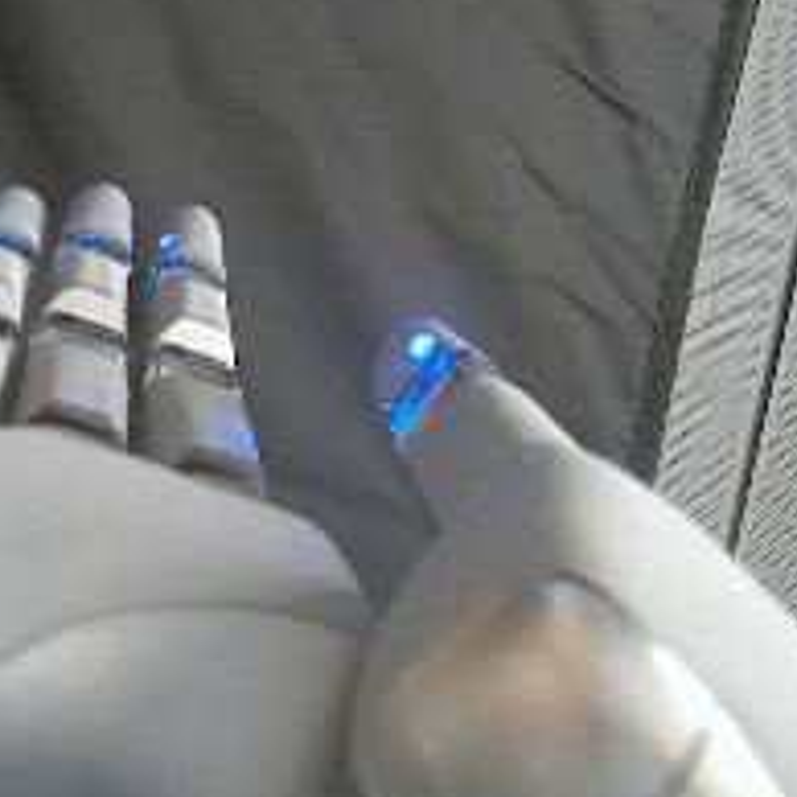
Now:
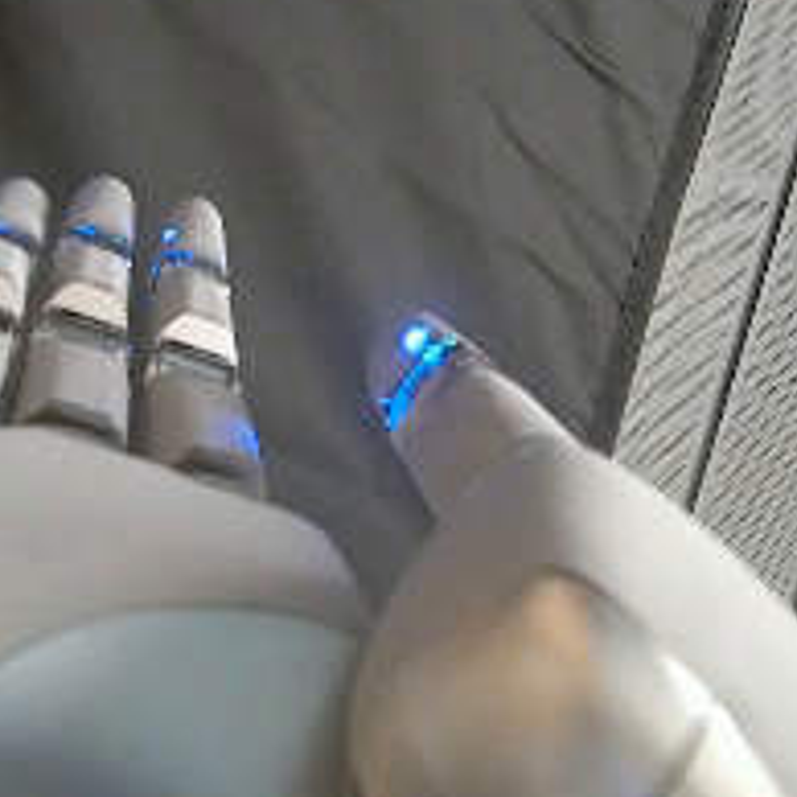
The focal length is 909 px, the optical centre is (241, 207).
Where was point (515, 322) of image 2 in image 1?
[550, 354]
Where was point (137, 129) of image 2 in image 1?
[173, 198]
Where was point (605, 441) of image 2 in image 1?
[646, 462]
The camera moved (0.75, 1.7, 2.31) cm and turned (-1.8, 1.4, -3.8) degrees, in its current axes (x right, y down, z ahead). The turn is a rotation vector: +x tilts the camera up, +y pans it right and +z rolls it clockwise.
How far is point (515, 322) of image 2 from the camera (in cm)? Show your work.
Match in image 1: (550, 354)
Lens distortion: small, but non-square pixels can throw off triangulation
Estimated depth ≈ 70.1 cm
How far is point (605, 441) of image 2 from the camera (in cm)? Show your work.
Match in image 1: (646, 462)
Lens distortion: small, but non-square pixels can throw off triangulation
Estimated depth ≈ 74.9 cm
